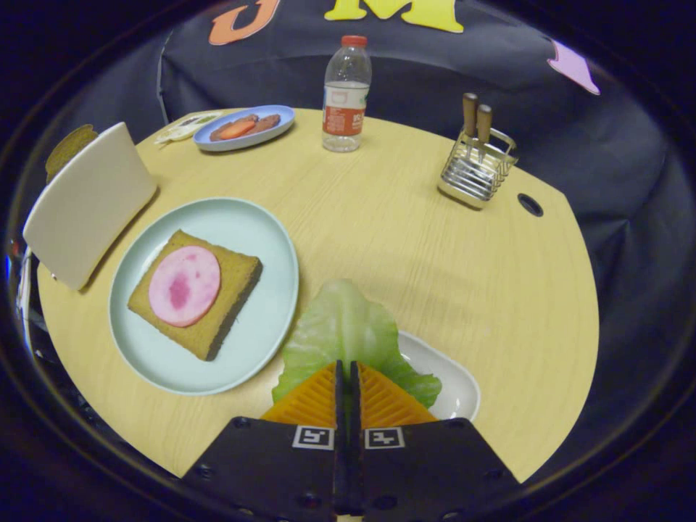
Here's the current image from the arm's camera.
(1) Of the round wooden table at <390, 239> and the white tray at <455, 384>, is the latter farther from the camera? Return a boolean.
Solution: false
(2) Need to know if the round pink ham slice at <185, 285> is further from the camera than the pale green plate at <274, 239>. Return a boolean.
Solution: false
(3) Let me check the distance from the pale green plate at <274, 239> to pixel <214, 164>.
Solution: Approximately 23.6 cm.
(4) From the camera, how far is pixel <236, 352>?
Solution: Roughly 15.2 cm.
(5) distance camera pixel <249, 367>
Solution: 14.4 cm from the camera.
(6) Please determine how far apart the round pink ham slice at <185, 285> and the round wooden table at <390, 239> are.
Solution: 20.0 cm
